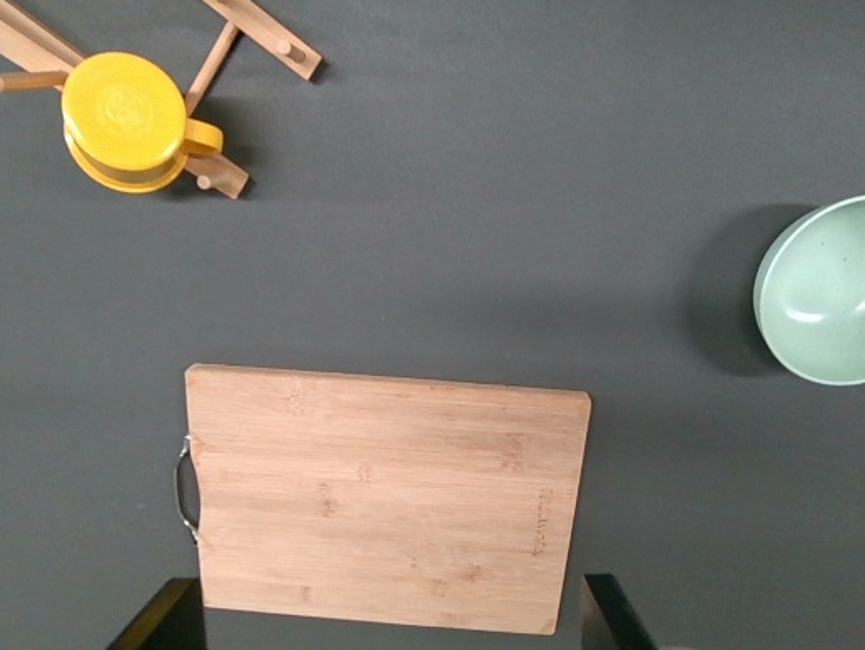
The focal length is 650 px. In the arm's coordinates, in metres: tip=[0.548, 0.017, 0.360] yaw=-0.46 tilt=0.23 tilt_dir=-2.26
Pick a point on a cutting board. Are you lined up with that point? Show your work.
Cutting board: pixel (399, 500)
Going straight down, the gripper lands at: (446, 309)
Offset right in the picture ~ -0.042 m
Offset up in the picture ~ -0.164 m
Picture right, in the arm's axes = (cos(yaw), sin(yaw)) = (cos(-0.46), sin(-0.46)) = (0.896, -0.444)
Picture up, in the arm's axes = (-sin(yaw), cos(yaw)) = (0.444, 0.896)
Move = offset right * picture right + offset up * picture up = -0.042 * (0.896, -0.444) + (-0.164) * (0.444, 0.896) = (-0.110, -0.128) m
Goal = tip + move = (0.548, 0.017) + (-0.110, -0.128) = (0.438, -0.111) m
Distance to move = sqrt((-0.110)**2 + (-0.128)**2) = 0.169 m
Lined up (within 0.02 m)? 0.169 >= 0.02, so no
